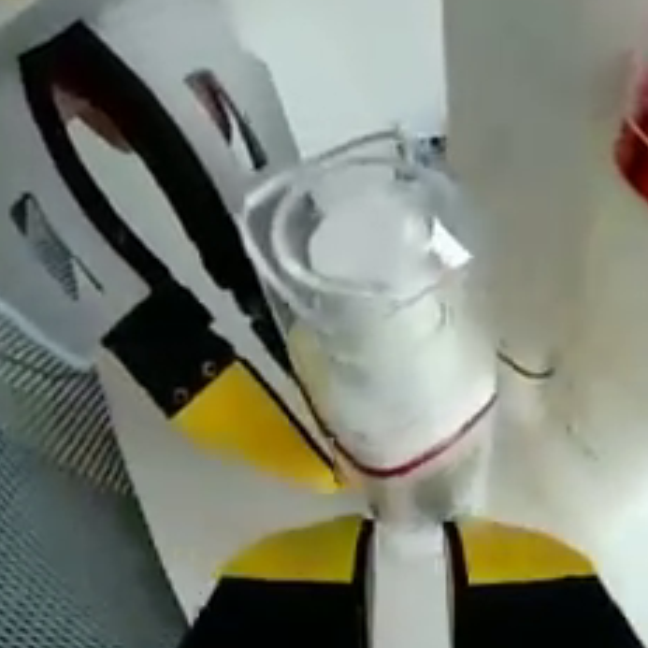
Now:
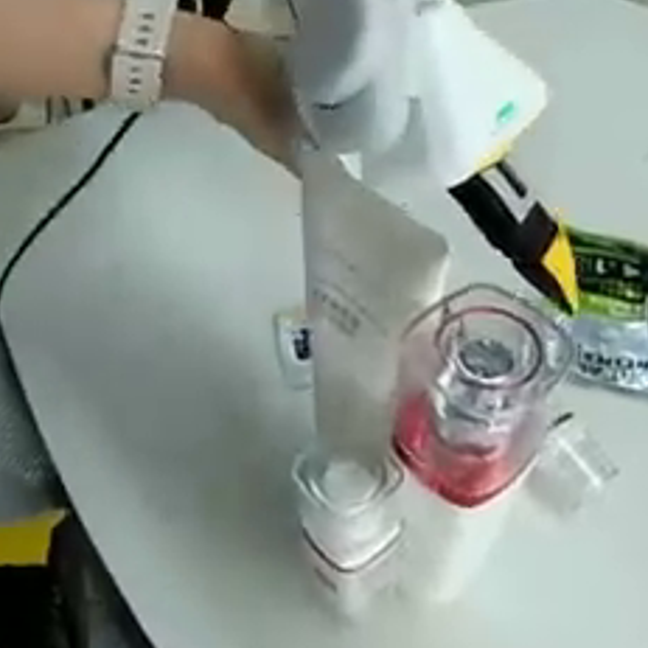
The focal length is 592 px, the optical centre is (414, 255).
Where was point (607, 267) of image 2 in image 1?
out of view
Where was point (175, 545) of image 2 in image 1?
hidden
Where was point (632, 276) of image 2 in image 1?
out of view
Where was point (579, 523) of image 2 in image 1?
out of view
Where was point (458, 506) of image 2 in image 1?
out of view
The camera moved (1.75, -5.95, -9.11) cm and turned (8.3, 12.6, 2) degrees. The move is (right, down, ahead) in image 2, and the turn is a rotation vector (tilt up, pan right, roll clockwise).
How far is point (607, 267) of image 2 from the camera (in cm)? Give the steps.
Same point in image 1: out of view, so can't triangulate
Depth by eye: about 42.1 cm
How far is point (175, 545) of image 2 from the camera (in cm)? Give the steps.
Same point in image 1: hidden, so can't triangulate
Depth by eye: about 24.9 cm
